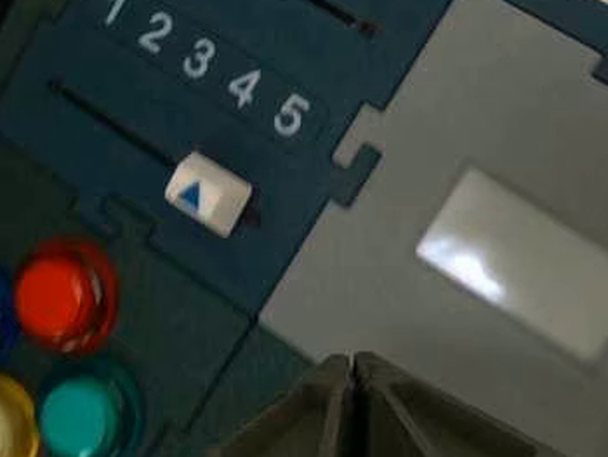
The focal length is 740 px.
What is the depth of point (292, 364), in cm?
19.0
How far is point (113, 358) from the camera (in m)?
0.20
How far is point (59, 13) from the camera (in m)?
0.20
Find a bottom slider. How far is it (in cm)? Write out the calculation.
Position in the image: (207, 193)
Edges: (174, 173), (241, 213)
Size in the image = sqrt((241 - 174)^2 + (213 - 173)^2) = 78 px
Actual size: about 1.9 cm
Depth = focal length * actual size / size in the image = 740 * 1.9 / 78 = 18.0 cm
